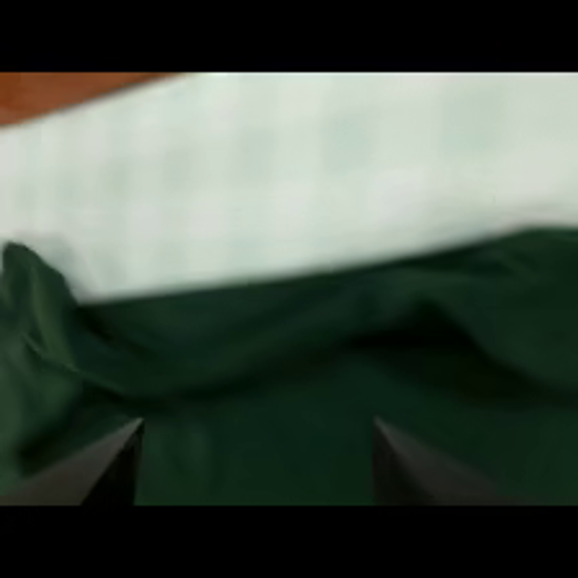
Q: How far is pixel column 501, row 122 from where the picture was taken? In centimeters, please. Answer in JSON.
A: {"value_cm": 32}
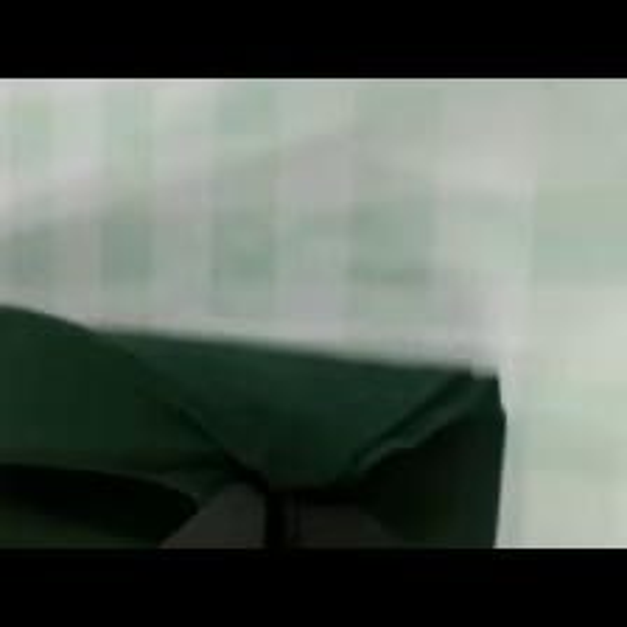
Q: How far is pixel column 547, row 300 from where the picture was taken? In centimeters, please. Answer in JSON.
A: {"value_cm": 27}
